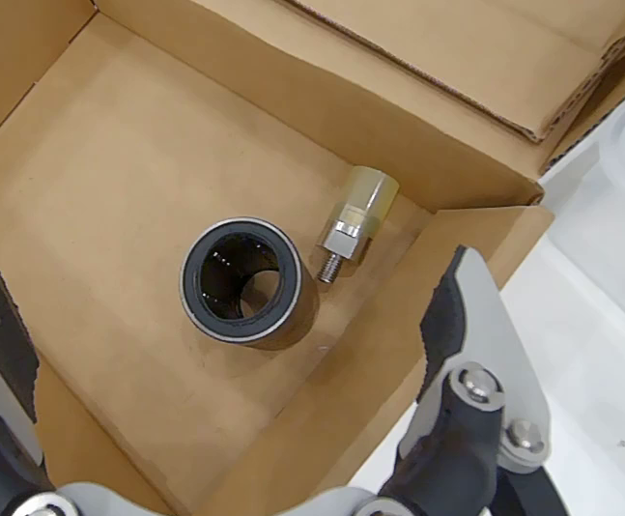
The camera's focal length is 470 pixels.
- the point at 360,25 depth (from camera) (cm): 20.4
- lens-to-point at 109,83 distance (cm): 28.6
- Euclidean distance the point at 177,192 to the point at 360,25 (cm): 13.4
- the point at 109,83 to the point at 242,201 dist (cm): 13.1
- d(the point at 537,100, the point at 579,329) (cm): 10.8
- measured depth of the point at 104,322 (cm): 25.4
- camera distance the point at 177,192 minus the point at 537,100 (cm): 7.5
